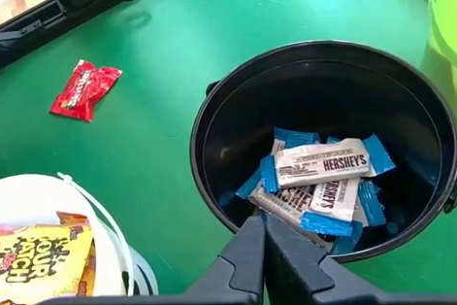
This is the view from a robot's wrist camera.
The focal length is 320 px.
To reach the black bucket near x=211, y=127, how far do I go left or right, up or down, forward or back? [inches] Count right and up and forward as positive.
-1.1, 0.5, 4.4
